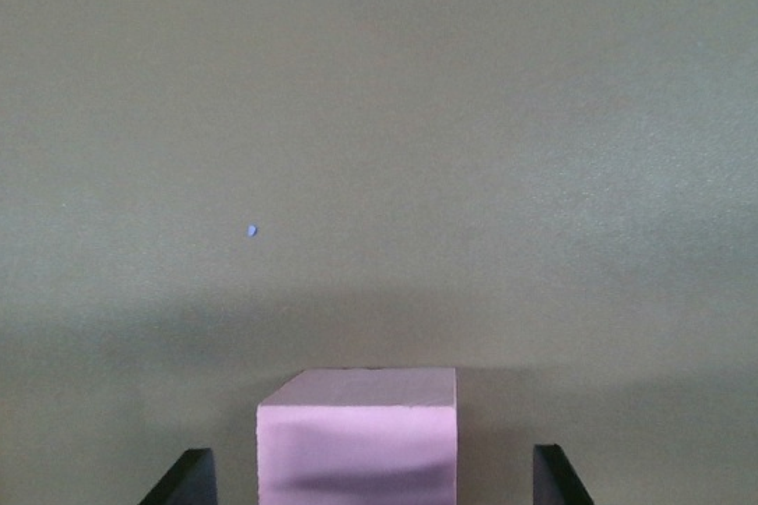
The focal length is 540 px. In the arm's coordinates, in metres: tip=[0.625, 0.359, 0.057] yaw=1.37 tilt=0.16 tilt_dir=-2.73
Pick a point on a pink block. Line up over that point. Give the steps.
Pink block: at (356, 442)
Where the gripper would land: (376, 449)
Error right in the picture ≈ -0.006 m
Error up in the picture ≈ 0.002 m
Picture right, in the arm's axes = (cos(yaw), sin(yaw)) = (cos(1.37), sin(1.37)) = (0.199, 0.980)
Picture up, in the arm's axes = (-sin(yaw), cos(yaw)) = (-0.980, 0.199)
Move = error right × picture right + error up × picture up = -0.006 × (0.199, 0.980) + 0.002 × (-0.980, 0.199) = (-0.003, -0.005) m
Target = tip + move = (0.625, 0.359) + (-0.003, -0.005) = (0.622, 0.354) m
Distance to move = √((-0.003)² + (-0.005)²) = 0.006 m
Lined up before the move (within 0.02 m)? 0.006 < 0.02, so yes
